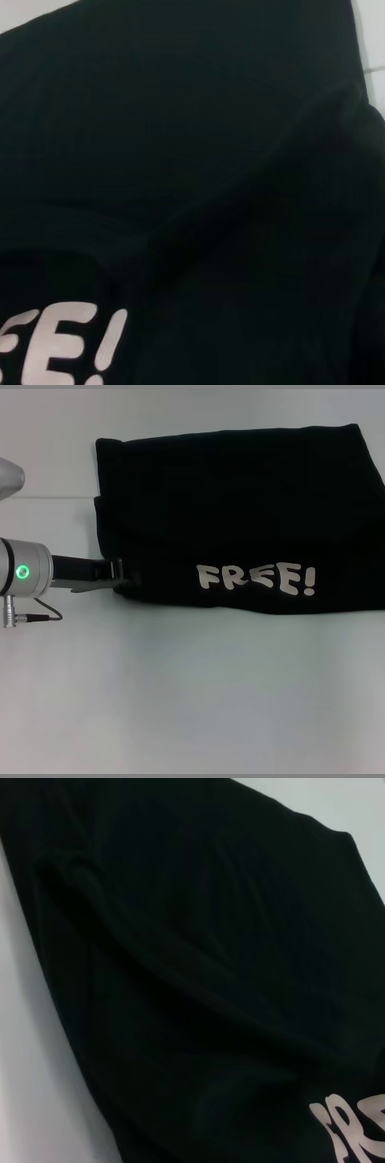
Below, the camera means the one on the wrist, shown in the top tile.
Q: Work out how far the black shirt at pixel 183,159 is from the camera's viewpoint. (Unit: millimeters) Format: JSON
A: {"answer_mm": 337}
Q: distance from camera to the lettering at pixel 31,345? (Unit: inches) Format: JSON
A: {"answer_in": 11.8}
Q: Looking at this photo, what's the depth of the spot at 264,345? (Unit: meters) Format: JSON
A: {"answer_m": 0.243}
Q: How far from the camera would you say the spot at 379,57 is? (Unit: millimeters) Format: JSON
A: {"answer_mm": 321}
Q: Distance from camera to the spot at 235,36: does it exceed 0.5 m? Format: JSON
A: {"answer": false}
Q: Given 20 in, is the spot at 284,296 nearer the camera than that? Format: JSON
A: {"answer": true}
